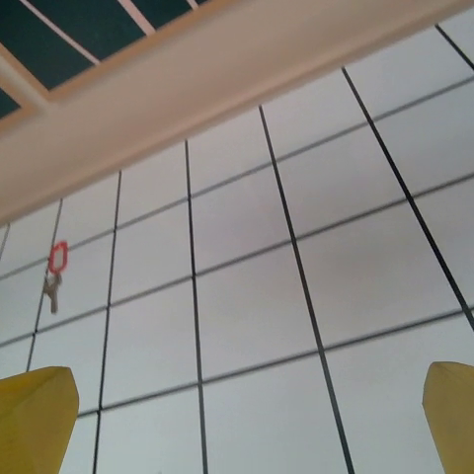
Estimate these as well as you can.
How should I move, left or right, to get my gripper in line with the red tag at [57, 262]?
It's left for the red tag at [57, 262].
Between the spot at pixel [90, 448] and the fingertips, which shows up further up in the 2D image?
The fingertips are further up in the 2D image.
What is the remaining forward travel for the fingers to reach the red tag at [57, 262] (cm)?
Something like 33.9 cm.
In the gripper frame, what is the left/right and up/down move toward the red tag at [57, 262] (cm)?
Move 22.4 cm to the left and 15.9 cm down.
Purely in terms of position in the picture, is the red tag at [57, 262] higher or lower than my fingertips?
The red tag at [57, 262] is higher in the picture.
